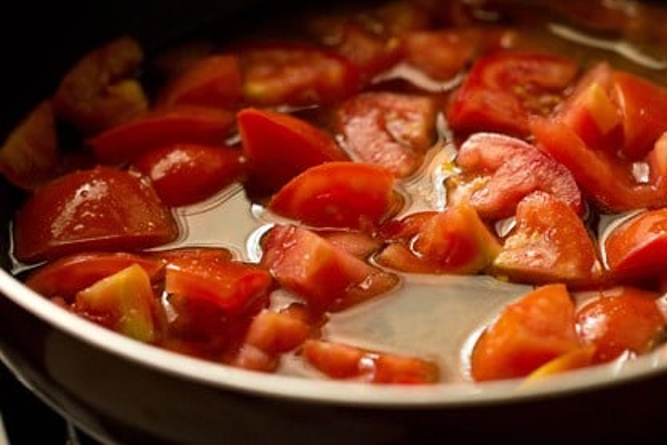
Taking its longest dimension, the tomato piece located at 91,215 measures about 4.2 cm.
The z-distance from the camera to the tomato piece located at 91,215 is 55.2 cm.
